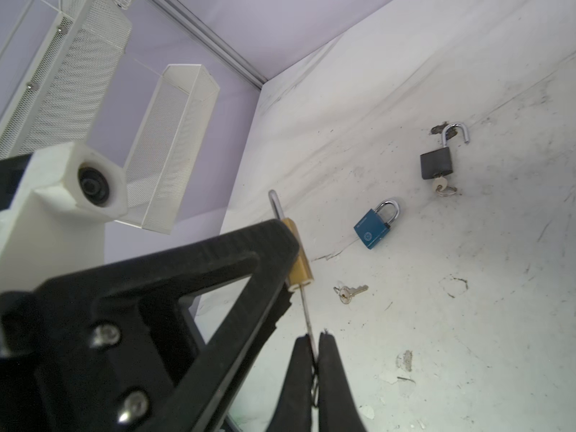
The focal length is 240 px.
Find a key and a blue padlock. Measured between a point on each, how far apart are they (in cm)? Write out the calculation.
Key: pixel (346, 293), depth: about 31.8 cm
Blue padlock: pixel (373, 228), depth: about 30.5 cm
Gap across the image: about 8.6 cm
Depth gap = 31.8 - 30.5 = 1.3 cm
Distance = sqrt(gap across the image^2 + depth gap^2) = sqrt(8.6^2 + 1.3^2) = 8.7 cm
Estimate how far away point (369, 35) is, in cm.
44.6
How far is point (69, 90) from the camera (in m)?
0.369
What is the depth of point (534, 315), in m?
0.195
